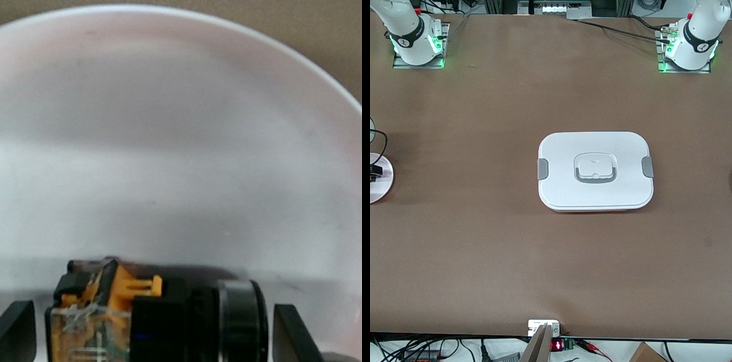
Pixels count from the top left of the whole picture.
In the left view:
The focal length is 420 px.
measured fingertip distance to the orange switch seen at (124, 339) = 0.042 m
